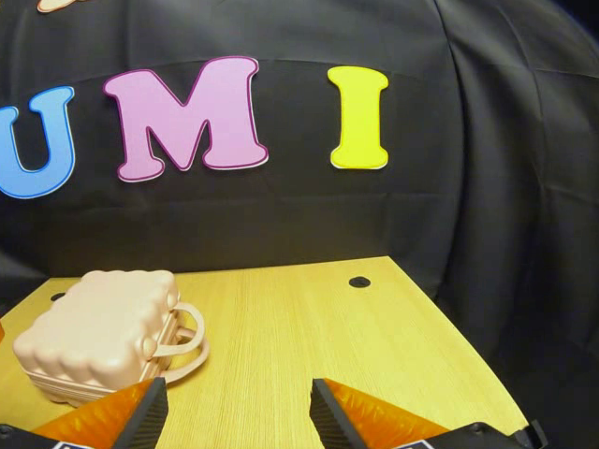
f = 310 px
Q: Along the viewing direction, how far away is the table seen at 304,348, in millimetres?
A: 510 millimetres
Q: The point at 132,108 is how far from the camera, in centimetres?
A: 54.7 centimetres
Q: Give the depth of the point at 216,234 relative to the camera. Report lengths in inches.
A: 29.4 inches
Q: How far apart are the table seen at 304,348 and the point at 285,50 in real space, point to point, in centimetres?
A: 73.4 centimetres
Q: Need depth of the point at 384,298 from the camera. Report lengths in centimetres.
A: 67.2 centimetres
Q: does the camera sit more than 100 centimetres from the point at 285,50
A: No
